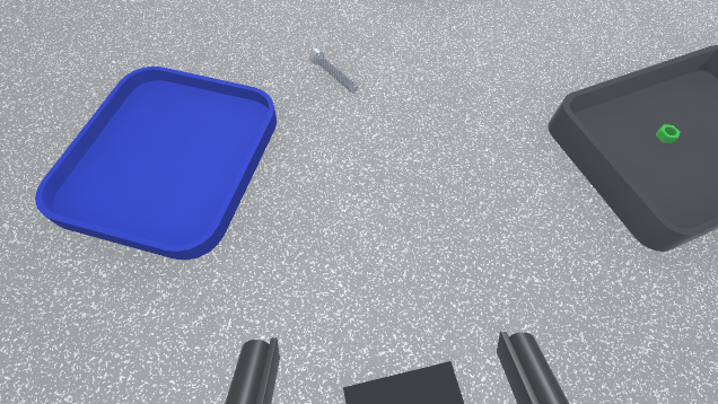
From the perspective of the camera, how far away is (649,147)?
1.052 feet

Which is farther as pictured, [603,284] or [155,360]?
[603,284]

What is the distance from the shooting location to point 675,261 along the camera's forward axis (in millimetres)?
277

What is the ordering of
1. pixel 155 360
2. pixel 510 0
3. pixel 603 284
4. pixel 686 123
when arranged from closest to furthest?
pixel 155 360 < pixel 603 284 < pixel 686 123 < pixel 510 0

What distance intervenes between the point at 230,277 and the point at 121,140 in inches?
5.70

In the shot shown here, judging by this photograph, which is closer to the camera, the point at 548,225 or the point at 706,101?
the point at 548,225

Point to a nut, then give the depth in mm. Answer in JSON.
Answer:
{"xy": [667, 133], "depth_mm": 327}

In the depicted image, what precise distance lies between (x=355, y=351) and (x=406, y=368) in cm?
3.2

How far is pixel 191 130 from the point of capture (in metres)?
0.318

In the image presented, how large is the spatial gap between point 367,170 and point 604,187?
171 mm

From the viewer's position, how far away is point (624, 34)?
392mm

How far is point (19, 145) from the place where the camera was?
0.311 metres

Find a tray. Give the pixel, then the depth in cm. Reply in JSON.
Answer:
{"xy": [162, 163], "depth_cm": 30.2}

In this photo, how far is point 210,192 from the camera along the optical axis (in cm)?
29.1

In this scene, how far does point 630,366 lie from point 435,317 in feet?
0.383

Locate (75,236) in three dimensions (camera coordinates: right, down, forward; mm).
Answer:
(-191, 23, 275)

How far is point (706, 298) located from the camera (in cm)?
26.4

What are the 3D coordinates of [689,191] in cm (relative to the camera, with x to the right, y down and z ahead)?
(24.2, -0.8, 30.1)

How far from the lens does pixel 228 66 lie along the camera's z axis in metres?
0.358

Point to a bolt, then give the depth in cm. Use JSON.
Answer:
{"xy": [332, 70], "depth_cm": 34.6}
